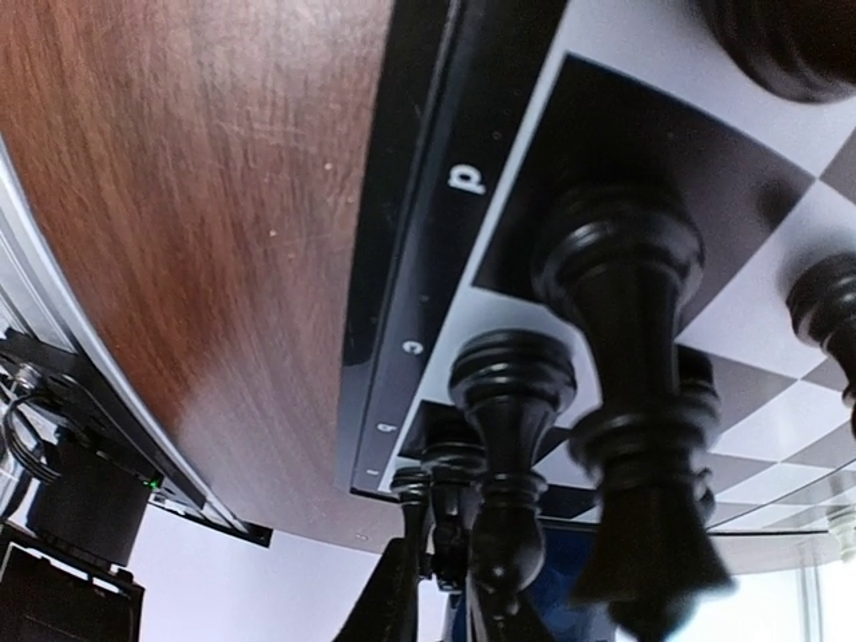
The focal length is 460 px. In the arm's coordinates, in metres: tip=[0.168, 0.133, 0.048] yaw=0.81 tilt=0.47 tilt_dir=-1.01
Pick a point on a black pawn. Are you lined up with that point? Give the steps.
Black pawn: pixel (821, 300)
Where the gripper would land: (453, 467)
Offset right in the image ≈ 0.047 m
Offset up in the image ≈ 0.074 m
Image right, in the arm's axes = (cos(yaw), sin(yaw)) = (cos(0.81), sin(0.81)) = (0.689, 0.724)
Image up, in the arm's axes = (-sin(yaw), cos(yaw)) = (-0.724, 0.689)
Move = offset right × image right + offset up × image up = 0.047 × (0.689, 0.724) + 0.074 × (-0.724, 0.689) = (-0.021, 0.085) m
Target = tip + move = (0.168, 0.133) + (-0.021, 0.085) = (0.147, 0.218) m
Distance to move = √((-0.021)² + 0.085²) = 0.088 m
Lined up (within 0.02 m)? 0.088 ≥ 0.02, so no
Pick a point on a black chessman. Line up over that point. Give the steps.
Black chessman: pixel (619, 253)
Where the gripper would land: (453, 467)
Offset right in the image ≈ 0.015 m
Offset up in the image ≈ 0.080 m
Image right, in the arm's axes = (cos(yaw), sin(yaw)) = (cos(0.81), sin(0.81)) = (0.689, 0.724)
Image up, in the arm's axes = (-sin(yaw), cos(yaw)) = (-0.724, 0.689)
Move = offset right × image right + offset up × image up = 0.015 × (0.689, 0.724) + 0.080 × (-0.724, 0.689) = (-0.048, 0.066) m
Target = tip + move = (0.168, 0.133) + (-0.048, 0.066) = (0.120, 0.199) m
Distance to move = √((-0.048)² + 0.066²) = 0.082 m
Lined up before moving (within 0.02 m)? 0.082 ≥ 0.02, so no
